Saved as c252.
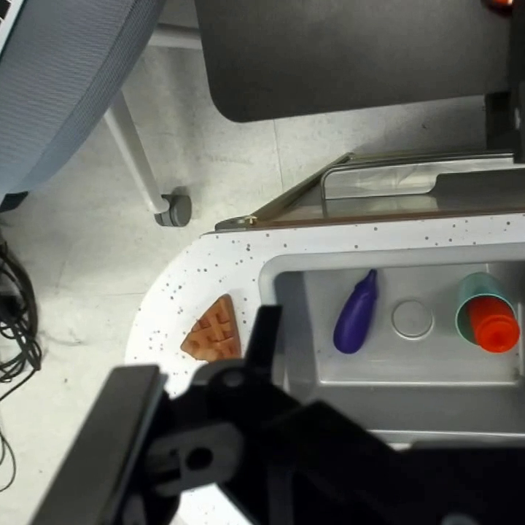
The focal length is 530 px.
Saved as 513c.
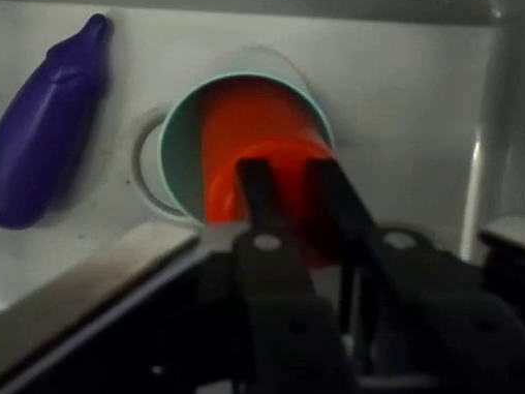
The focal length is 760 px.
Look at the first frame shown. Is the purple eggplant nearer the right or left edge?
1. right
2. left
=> 1
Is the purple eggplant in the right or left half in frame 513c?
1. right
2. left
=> 2
